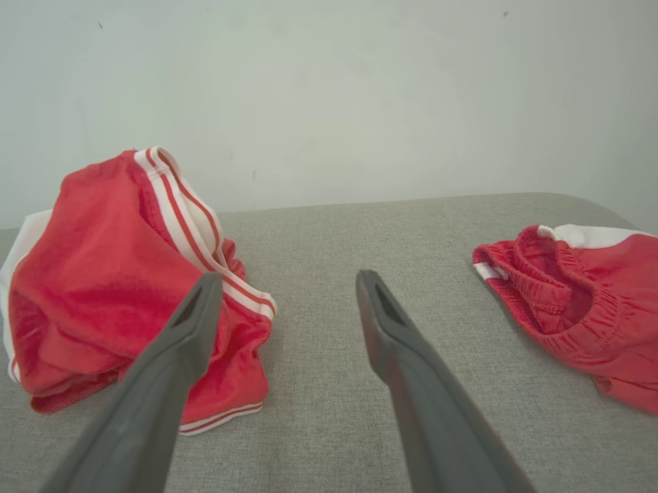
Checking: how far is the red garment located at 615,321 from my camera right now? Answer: 0.20 m.
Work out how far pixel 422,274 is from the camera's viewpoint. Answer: 0.30 m.
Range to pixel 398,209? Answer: 0.43 m.
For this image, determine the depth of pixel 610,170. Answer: 0.59 m.
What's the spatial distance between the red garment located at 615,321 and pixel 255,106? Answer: 0.52 m.
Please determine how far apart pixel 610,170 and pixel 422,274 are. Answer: 0.51 m.
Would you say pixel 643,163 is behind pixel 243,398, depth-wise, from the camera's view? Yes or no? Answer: Yes.
